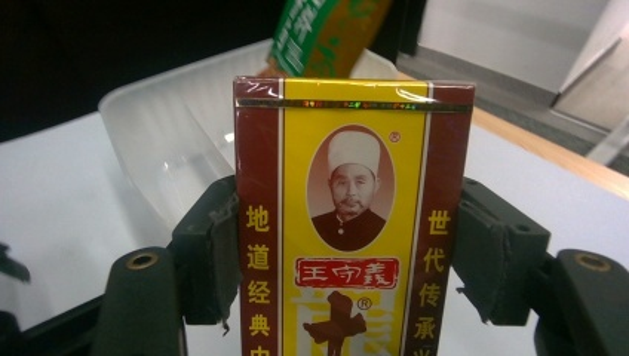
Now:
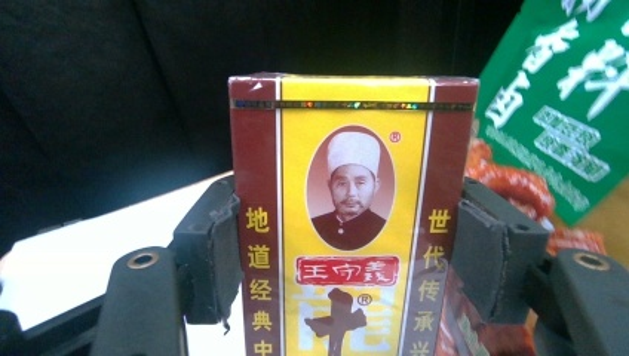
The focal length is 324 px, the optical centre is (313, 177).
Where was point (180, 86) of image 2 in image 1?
[59, 21]
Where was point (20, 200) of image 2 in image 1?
out of view
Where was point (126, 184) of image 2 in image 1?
[16, 131]
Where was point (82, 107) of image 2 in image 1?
out of view
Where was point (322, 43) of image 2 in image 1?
out of view
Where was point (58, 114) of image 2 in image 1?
out of view
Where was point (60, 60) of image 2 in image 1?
out of view
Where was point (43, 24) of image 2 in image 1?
out of view
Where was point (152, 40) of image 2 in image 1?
out of view
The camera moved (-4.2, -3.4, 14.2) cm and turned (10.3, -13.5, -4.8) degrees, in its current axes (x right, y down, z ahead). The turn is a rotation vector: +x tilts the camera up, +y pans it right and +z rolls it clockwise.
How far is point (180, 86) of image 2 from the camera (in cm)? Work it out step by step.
Same point in image 1: (59, 21)
Lens distortion: small
With the camera's turn undone = (59, 21) rotated by (-10.3, 13.5, 4.8) degrees = (185, 89)
Shift in x = 185 - 180 = 5 px, too small to triangulate
Depth by eye ≈ 101.6 cm
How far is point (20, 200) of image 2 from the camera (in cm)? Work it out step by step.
Same point in image 1: out of view, so can't triangulate
Depth by eye ≈ 93.2 cm
